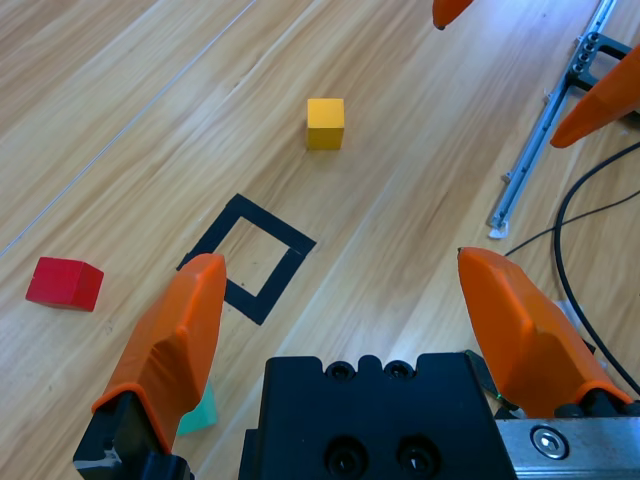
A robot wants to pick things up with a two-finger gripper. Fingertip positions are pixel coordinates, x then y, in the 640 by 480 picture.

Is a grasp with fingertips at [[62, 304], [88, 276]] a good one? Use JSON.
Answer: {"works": false, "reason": "too_narrow"}

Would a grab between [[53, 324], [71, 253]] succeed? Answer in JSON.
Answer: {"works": true}

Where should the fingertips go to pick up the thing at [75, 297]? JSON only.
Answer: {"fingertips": [[63, 249], [83, 328]]}

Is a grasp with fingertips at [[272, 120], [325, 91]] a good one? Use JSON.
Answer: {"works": false, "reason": "misses"}

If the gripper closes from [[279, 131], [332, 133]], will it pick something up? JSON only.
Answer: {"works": false, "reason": "finger_hits_object"}

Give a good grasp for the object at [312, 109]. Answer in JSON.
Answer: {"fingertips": [[298, 130], [350, 131]]}

